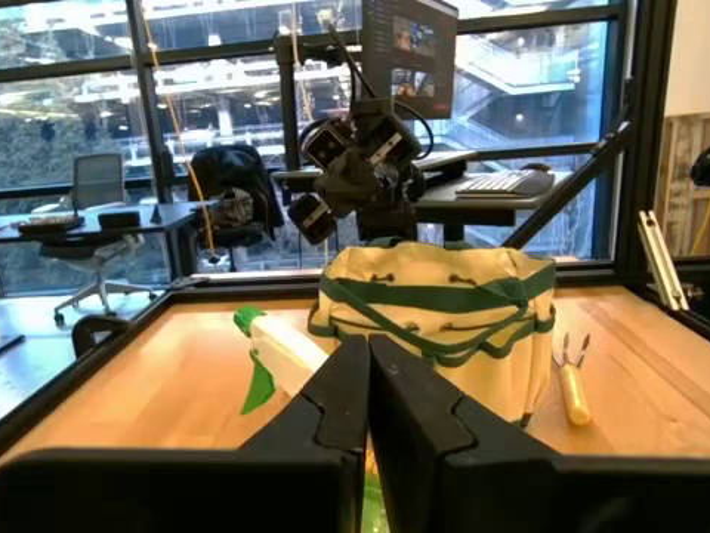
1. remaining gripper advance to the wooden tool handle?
About 27.6 cm, forward only.
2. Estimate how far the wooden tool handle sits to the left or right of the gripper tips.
Close to 22.0 cm to the right.
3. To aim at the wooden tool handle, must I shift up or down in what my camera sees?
Shift down, then it points at the wooden tool handle.
